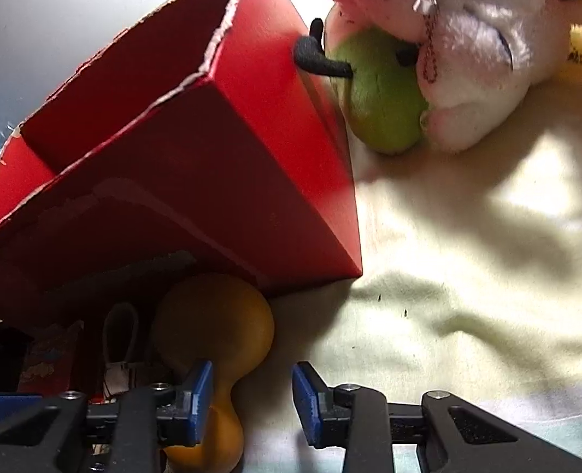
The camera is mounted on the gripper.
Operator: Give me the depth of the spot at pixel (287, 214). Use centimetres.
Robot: Estimated at 17 cm.
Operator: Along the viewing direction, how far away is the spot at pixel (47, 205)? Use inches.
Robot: It's about 6 in away.
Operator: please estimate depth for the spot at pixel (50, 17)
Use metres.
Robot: It's roughly 0.60 m from the lens.
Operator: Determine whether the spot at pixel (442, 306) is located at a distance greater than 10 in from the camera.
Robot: no
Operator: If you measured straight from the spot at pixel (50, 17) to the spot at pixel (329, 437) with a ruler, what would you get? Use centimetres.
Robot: About 83 cm, straight-line.
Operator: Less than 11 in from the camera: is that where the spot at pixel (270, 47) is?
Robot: yes
